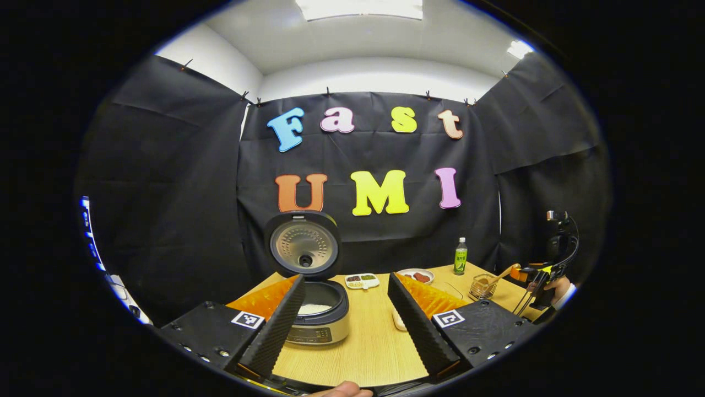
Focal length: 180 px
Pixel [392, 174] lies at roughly 39.6in from the camera.
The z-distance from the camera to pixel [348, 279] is 30.4in.
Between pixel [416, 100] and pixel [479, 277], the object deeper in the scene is pixel [416, 100].
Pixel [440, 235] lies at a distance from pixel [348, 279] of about 24.3in.
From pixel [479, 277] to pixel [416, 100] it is 49.4in.
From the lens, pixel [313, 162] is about 39.8in away.
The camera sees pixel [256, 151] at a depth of 39.5in.
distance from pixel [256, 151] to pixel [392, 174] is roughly 34.9in
